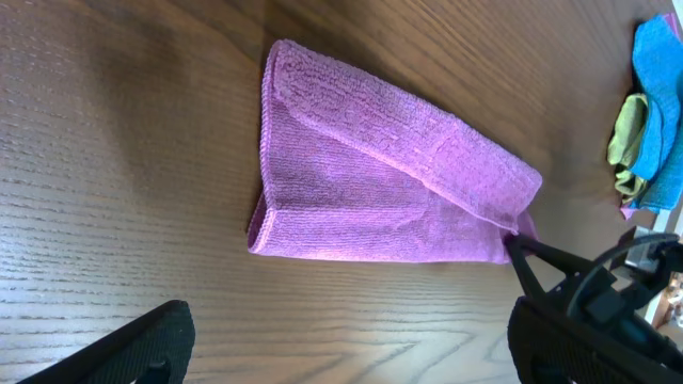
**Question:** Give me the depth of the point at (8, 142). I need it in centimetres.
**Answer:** Close to 13.6 centimeters.

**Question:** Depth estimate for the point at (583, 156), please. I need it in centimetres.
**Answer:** Close to 46.4 centimeters.

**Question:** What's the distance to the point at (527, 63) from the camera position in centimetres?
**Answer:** About 33.7 centimeters.

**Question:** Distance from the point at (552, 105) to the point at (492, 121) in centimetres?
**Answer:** Around 11.5 centimeters.

